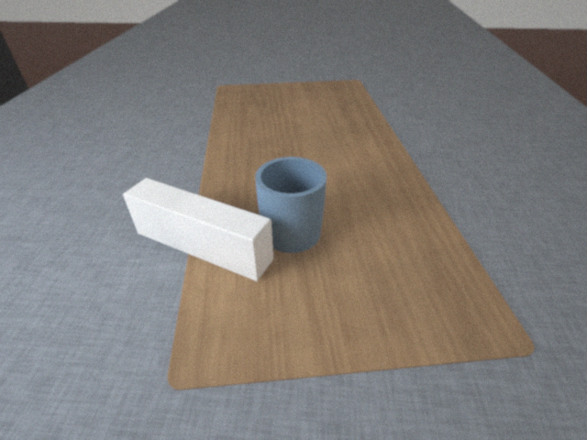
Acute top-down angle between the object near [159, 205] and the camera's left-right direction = 27 degrees
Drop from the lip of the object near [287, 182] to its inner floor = 2.3 inches
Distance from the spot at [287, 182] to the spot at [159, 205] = 4.4 inches
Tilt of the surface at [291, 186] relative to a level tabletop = 88 degrees
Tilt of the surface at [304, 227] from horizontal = 88 degrees
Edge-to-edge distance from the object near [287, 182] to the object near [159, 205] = 0.3 inches
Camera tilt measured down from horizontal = 41 degrees
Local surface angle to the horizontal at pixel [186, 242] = 90 degrees
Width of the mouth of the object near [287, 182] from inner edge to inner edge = 2.0 inches
